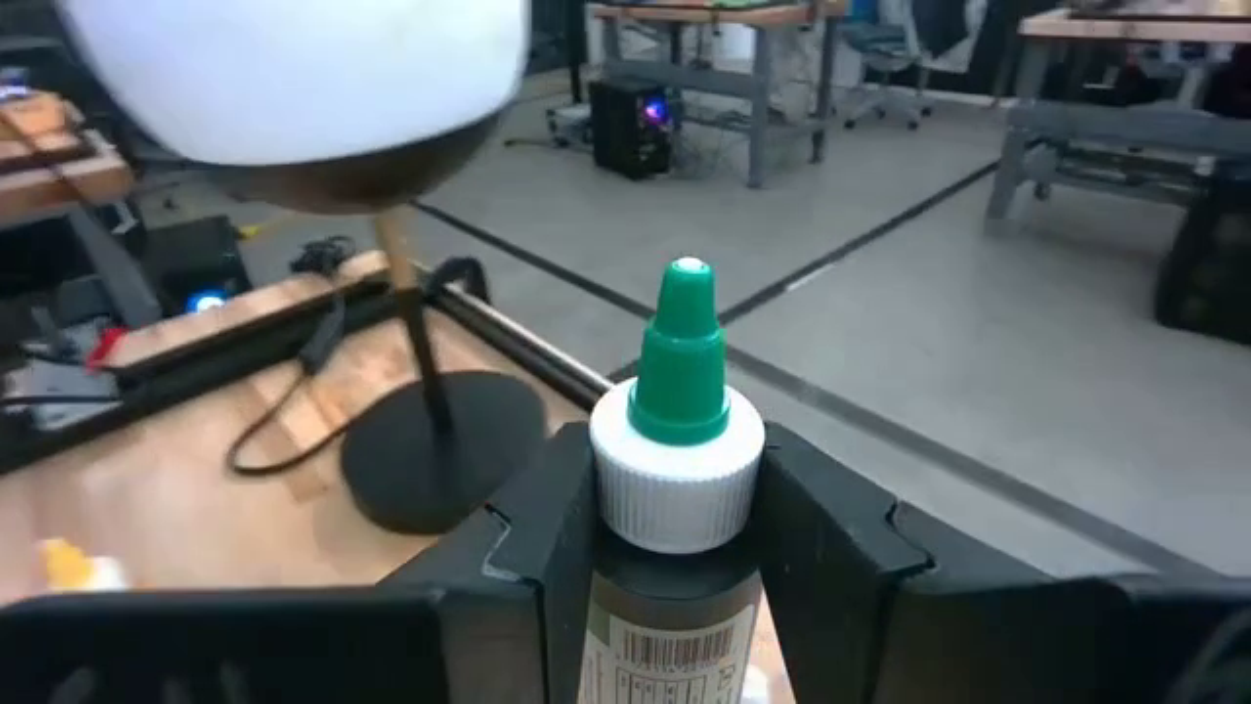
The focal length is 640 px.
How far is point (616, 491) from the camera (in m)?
0.09
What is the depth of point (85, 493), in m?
0.47
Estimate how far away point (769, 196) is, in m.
3.21
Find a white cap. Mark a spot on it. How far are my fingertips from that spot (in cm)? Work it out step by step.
Where the fingertips would meet: pixel (684, 455), depth ≈ 10.9 cm
White cap: pixel (675, 487), depth ≈ 8.9 cm
Ahead = object depth - fingertip depth = 8.9 - 10.9 = -2.0 cm
Right of the fingertips ≈ -0.3 cm
Down from the fingertips ≈ 0.1 cm
Straight-line distance = √(ahead² + right² + down²) = √((-2.0)² + (-0.3)² + 0.1²) = 2.0 cm
